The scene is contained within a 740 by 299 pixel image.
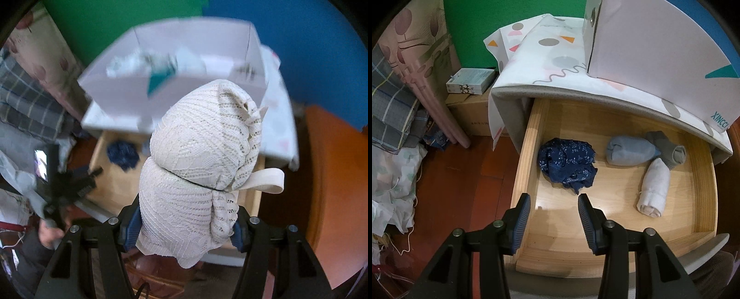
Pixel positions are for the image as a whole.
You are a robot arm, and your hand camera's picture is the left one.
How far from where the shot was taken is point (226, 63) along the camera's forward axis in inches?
11.67

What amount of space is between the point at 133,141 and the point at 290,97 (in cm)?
69.6

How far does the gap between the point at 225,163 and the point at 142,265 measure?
81.2cm

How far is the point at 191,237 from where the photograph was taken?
0.265 feet

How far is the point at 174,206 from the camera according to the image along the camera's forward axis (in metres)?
0.08

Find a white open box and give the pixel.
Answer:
(174, 67)

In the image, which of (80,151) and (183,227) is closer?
(183,227)

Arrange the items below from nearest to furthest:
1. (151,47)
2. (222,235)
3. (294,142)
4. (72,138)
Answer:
1. (222,235)
2. (294,142)
3. (151,47)
4. (72,138)

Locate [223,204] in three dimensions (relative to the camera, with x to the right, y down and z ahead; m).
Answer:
(0.023, 0.028, 0.076)

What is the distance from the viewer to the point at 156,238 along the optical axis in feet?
0.29

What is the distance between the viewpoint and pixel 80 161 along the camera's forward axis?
81.9 cm

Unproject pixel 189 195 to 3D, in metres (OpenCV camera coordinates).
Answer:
(0.004, 0.022, 0.077)

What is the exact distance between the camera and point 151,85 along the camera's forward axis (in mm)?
180

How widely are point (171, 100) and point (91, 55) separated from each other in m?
0.69

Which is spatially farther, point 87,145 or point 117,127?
point 87,145

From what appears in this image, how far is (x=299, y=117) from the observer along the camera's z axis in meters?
0.57

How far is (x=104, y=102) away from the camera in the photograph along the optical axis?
0.25m
